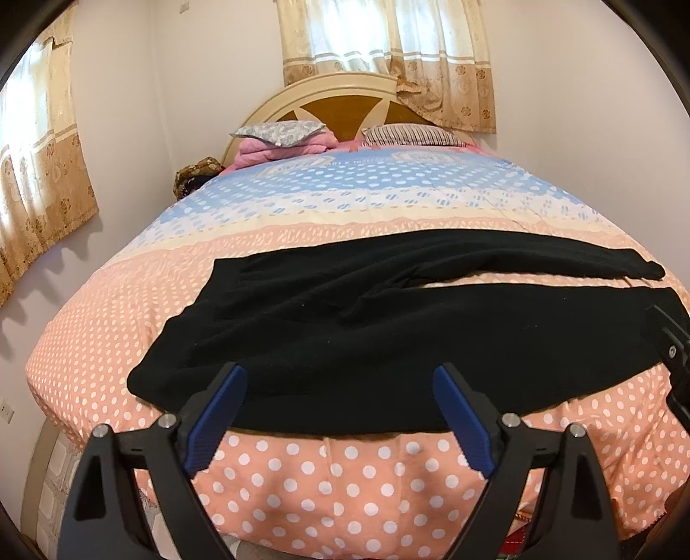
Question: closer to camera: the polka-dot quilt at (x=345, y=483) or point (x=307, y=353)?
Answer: The polka-dot quilt at (x=345, y=483)

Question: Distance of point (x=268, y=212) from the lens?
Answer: Roughly 0.575 meters

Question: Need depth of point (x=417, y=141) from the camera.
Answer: Roughly 1.345 meters

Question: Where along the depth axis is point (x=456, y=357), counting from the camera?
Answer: Roughly 0.198 meters

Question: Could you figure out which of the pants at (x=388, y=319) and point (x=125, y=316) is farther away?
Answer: Point (x=125, y=316)

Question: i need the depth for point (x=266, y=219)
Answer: Roughly 0.541 meters

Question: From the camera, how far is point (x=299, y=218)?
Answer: Roughly 0.523 meters

